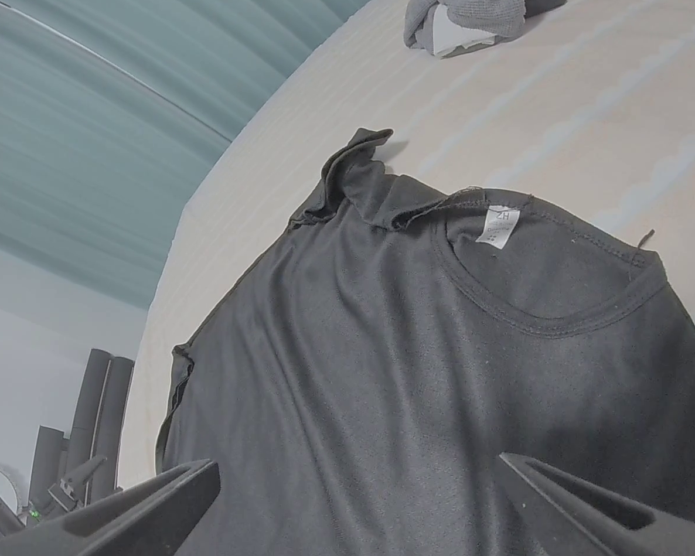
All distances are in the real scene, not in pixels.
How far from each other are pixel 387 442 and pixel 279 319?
0.178m

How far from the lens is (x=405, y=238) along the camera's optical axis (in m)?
0.238

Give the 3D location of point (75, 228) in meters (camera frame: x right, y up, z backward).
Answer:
(-1.767, 0.372, -1.566)

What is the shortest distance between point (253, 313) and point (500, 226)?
0.287m

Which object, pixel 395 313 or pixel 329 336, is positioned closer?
pixel 395 313

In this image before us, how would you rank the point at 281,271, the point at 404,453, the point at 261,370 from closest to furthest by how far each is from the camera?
the point at 404,453, the point at 261,370, the point at 281,271

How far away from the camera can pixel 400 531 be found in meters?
0.136

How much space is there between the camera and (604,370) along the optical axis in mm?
112

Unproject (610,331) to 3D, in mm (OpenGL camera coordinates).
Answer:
(129, -23, -117)

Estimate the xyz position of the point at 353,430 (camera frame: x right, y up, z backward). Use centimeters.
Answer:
(0.4, -10.5, -19.3)

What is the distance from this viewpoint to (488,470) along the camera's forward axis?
0.125 m

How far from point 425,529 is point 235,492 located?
0.205 meters

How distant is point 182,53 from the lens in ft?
3.632

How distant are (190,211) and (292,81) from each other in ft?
2.145

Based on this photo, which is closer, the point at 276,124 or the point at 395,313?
the point at 395,313

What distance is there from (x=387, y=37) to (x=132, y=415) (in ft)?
3.501

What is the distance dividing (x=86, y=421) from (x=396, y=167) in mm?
2336

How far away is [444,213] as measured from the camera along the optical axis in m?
0.219

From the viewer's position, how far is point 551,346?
136 mm

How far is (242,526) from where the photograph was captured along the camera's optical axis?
8.51 inches

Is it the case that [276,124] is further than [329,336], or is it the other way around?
[276,124]

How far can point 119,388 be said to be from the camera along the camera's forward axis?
5.658 feet

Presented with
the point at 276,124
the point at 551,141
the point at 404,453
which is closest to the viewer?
the point at 404,453
